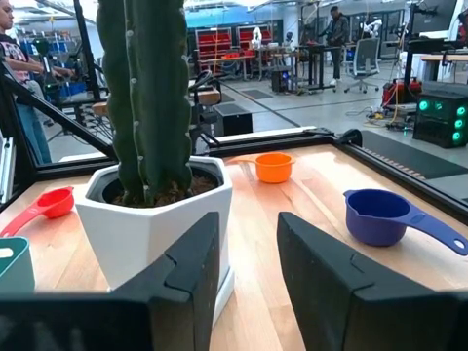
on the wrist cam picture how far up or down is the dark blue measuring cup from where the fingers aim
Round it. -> A correction of 5 inches down.
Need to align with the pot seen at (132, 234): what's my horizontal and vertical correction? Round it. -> Shift it 3 inches left and 3 inches down.
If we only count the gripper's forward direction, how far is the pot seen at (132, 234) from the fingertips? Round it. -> Still 4 inches.
